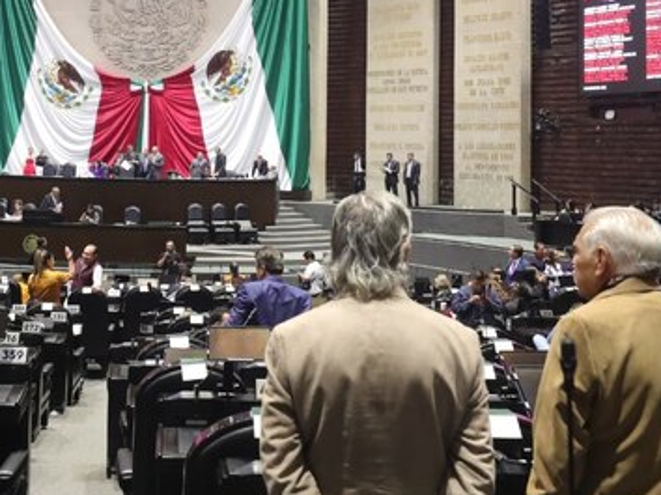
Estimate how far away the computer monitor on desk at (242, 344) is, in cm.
338.1
